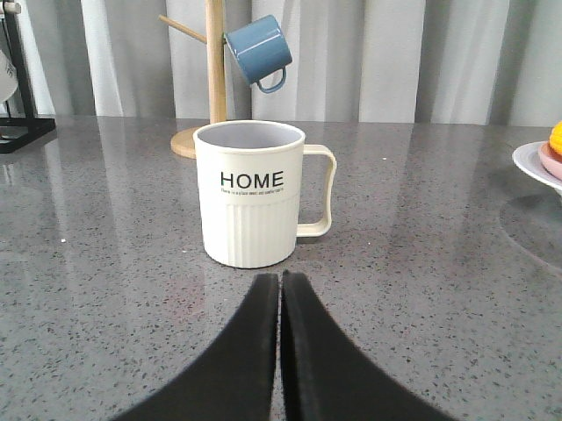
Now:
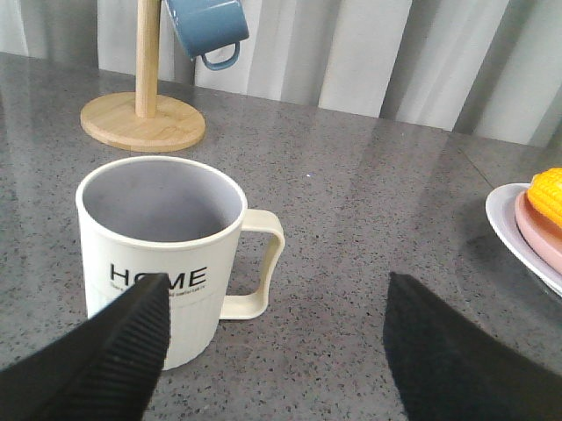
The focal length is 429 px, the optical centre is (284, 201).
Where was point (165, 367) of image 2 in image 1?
[262, 264]
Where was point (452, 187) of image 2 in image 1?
[487, 159]
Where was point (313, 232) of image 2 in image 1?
[363, 194]
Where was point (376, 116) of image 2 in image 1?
[411, 121]
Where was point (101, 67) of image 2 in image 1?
[178, 117]
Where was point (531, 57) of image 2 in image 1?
[543, 48]
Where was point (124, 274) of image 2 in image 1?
[230, 178]
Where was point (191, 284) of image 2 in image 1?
[274, 185]
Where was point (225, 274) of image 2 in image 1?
[296, 184]
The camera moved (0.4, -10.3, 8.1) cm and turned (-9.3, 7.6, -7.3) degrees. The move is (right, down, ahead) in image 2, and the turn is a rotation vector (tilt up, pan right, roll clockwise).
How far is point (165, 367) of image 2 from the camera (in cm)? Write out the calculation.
Match in image 1: (262, 264)
Lens distortion: small
Corrected for the turn = (262, 264) rotated by (9.3, -7.6, 7.3) degrees = (201, 187)
Disparity in y = 187 − 367 = -180 px
Pixels from centre = 187 − 201 = -14 px
Depth = (focal length × move down − pixels from centre × move ahead) / disparity = (429 × (-10.3) − (-14) × 8.1) / (-180) = (-4418.7 − (-113.4)) / (-180) = -4305.3 / (-180) = 23.9 cm
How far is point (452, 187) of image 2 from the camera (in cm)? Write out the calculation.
Match in image 1: (487, 159)
Lens distortion: small
Corrected for the turn = (487, 159) rotated by (9.3, -7.6, 7.3) degrees = (433, 113)
Disparity in y = 113 − 187 = -74 px
Pixels from centre = 113 − 201 = -88 px
Depth = (focal length × move down − pixels from centre × move ahead) / disparity = (429 × (-10.3) − (-88) × 8.1) / (-74) = (-4418.7 − (-712.8)) / (-74) = -3705.9 / (-74) = 50.1 cm
